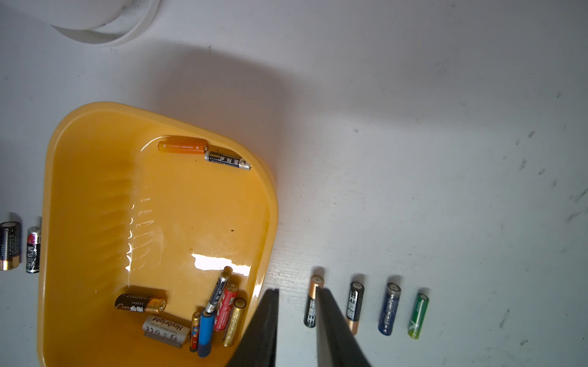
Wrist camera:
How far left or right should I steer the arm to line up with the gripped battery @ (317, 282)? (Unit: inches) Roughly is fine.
Around 1 inch to the right.
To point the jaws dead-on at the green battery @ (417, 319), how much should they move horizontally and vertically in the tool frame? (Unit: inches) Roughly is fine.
Go 5 inches to the right and 5 inches down.
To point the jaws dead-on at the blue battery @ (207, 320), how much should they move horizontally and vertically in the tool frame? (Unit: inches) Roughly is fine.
The in-plane displacement from the gripper axis to the blue battery @ (207, 320) amounts to 4 inches to the left and 5 inches down.
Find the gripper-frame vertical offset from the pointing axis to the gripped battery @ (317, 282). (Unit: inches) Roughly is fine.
Move the gripper 3 inches down.
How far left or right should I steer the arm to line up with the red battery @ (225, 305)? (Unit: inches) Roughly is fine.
Around 3 inches to the left.
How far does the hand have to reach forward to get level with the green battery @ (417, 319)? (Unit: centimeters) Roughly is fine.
Estimated 7 centimeters.
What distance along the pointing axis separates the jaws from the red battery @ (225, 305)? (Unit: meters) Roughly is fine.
It's 0.07 meters.
